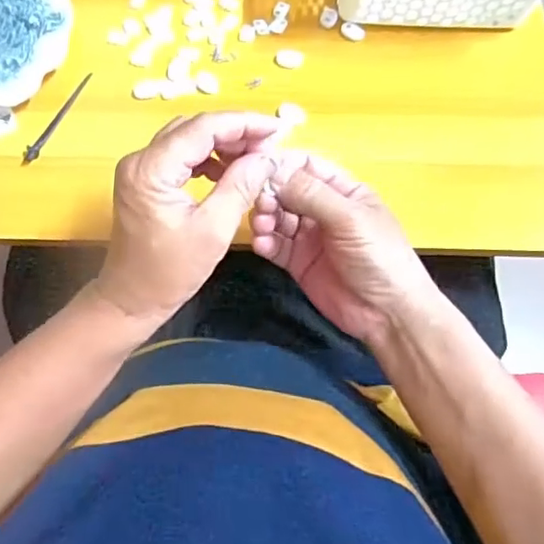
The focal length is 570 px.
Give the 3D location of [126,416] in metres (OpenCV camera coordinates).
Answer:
(-0.083, 0.079, 0.333)

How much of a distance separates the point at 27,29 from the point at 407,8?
351mm

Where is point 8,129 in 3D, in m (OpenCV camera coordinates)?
(-0.230, -0.124, 0.469)

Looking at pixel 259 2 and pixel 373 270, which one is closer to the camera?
pixel 373 270

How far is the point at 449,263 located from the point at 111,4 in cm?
40.8

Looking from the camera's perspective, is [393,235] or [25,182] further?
[25,182]

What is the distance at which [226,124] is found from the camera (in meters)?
0.304

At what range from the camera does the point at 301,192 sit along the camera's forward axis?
13.30 inches

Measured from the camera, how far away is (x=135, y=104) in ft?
1.585

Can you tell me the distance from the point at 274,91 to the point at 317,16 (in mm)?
98

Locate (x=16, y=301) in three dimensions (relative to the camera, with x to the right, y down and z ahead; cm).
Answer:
(-23.9, 2.7, 52.6)

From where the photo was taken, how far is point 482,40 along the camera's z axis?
0.514 m

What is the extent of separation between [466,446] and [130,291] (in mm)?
207

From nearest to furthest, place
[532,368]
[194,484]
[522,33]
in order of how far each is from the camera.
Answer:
1. [194,484]
2. [522,33]
3. [532,368]

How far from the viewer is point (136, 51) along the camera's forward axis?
1.636ft

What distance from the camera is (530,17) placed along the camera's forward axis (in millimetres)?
514

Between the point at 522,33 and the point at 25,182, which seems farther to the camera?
the point at 522,33

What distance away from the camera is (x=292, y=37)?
20.22 inches

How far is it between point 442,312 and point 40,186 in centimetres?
32.5

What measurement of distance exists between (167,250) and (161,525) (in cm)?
14.3

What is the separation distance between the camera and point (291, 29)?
51.7 centimetres

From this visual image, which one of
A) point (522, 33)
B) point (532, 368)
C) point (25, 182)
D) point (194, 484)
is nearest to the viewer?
point (194, 484)

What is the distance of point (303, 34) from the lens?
51.5cm
